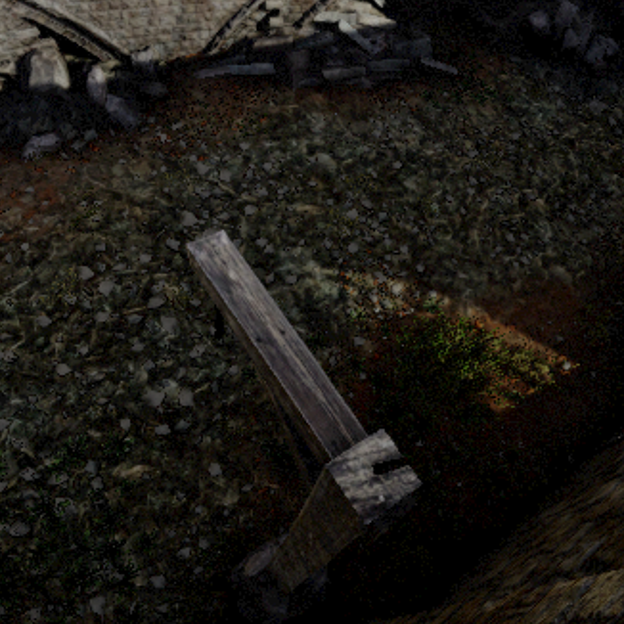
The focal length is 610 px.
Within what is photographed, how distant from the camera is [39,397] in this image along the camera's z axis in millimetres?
7496

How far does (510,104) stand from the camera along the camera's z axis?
993 centimetres

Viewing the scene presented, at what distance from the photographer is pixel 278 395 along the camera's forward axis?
114 inches

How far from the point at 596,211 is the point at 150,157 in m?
6.79

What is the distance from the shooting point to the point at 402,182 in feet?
29.7

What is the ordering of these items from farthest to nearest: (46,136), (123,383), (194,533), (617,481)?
(46,136) > (123,383) > (194,533) > (617,481)

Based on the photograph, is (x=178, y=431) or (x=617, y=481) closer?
(x=617, y=481)

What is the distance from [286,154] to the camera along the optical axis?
29.9 feet

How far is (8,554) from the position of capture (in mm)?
6819

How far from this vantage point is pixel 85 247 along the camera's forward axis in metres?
8.28

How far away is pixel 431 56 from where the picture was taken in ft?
33.0

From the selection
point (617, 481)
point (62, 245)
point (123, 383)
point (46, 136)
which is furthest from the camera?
point (46, 136)

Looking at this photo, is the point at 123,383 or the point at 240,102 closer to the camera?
the point at 123,383

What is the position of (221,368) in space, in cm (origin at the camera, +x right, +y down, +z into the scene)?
(-101, 63, 773)

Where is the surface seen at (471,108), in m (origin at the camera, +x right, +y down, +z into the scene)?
(2.71, -3.47, 9.81)

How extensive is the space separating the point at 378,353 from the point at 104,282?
3458 millimetres

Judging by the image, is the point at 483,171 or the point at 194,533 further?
the point at 483,171

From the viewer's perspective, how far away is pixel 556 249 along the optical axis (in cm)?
878

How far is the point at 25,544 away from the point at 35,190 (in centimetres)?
432

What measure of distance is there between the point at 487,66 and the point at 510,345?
5363 mm

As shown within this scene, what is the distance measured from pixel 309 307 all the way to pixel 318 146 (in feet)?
8.76

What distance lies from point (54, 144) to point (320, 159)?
141 inches

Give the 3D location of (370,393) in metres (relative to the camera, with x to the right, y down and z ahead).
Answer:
(0.77, 0.98, 7.71)
